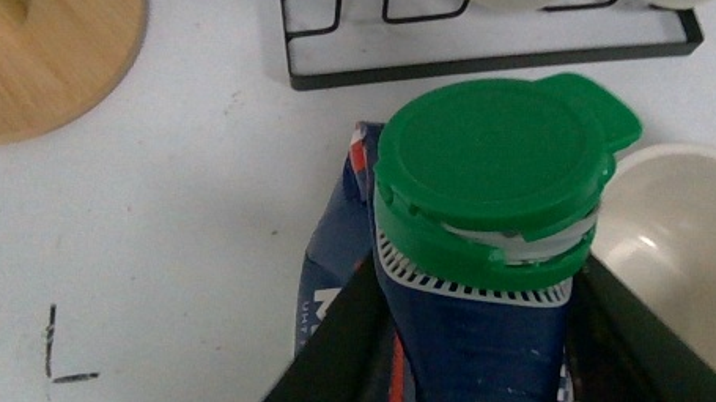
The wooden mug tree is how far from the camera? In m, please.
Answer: Approx. 0.294 m.
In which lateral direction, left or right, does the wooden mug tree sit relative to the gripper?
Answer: Left.
